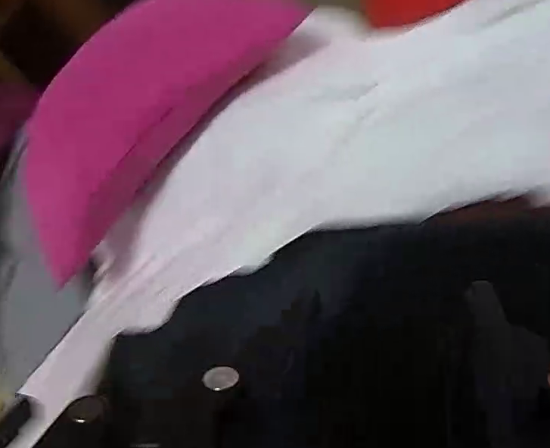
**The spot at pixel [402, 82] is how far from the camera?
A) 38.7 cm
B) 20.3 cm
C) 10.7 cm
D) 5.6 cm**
A

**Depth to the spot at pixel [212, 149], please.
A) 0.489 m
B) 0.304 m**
A

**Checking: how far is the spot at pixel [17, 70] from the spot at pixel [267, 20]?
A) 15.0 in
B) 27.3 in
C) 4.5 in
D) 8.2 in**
B

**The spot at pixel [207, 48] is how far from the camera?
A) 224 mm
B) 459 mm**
B

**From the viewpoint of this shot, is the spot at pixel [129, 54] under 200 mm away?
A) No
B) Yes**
A

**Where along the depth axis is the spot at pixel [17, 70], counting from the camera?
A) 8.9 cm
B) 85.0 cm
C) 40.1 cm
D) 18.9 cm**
B

